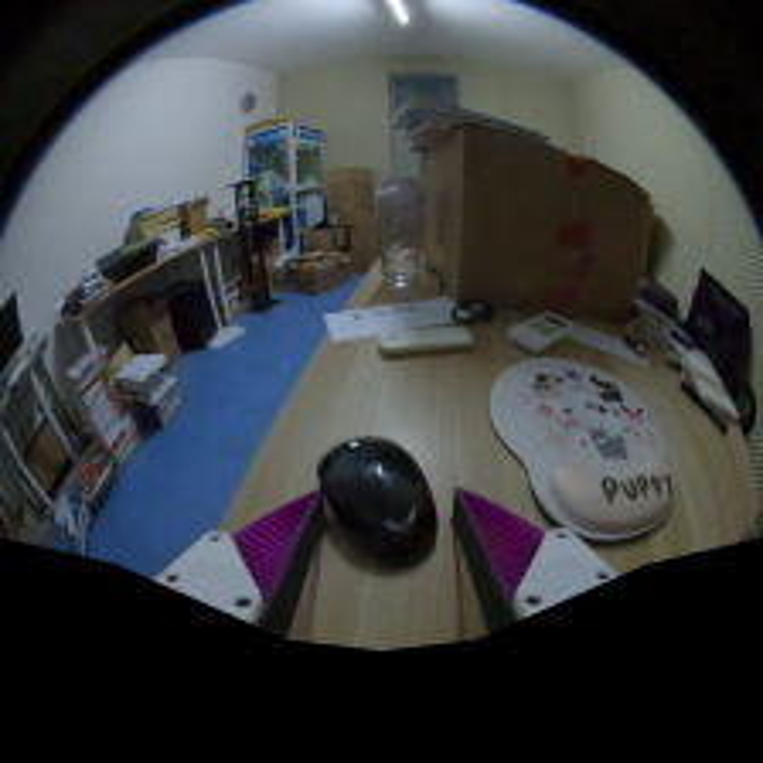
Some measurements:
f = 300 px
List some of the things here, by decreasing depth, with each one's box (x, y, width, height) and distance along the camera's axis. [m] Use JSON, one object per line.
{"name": "large cardboard box", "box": [347, 211, 31, 61], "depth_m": 2.923}
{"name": "small cardboard box", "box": [324, 167, 51, 54], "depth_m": 2.732}
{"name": "large cardboard box", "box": [286, 252, 65, 44], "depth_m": 2.578}
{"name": "small cardboard box", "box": [177, 198, 31, 40], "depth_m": 1.730}
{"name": "small cardboard box", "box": [116, 296, 65, 72], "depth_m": 1.459}
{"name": "book stack", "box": [116, 354, 65, 79], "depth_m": 1.098}
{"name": "clear plastic bottle", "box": [375, 177, 47, 109], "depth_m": 0.465}
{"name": "white paper sheet", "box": [324, 296, 132, 45], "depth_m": 0.449}
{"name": "white paper sheet", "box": [569, 324, 82, 44], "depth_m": 0.419}
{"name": "large cardboard box", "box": [419, 126, 232, 194], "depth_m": 0.384}
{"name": "white calculator", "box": [508, 313, 64, 41], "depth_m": 0.384}
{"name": "white remote control", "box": [378, 327, 95, 27], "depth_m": 0.371}
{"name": "mouse pad", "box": [490, 358, 184, 184], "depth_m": 0.224}
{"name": "black computer mouse", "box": [317, 436, 119, 126], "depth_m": 0.171}

